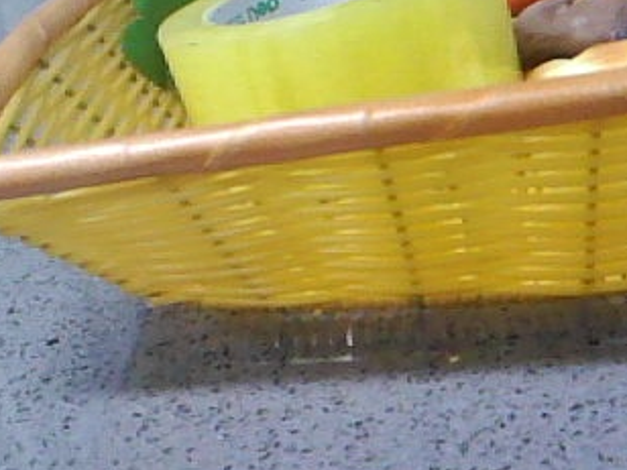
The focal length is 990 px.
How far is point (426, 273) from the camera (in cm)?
24.6
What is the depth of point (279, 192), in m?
0.217
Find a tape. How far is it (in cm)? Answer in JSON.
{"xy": [397, 15], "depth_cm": 28.6}
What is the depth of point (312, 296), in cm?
25.6
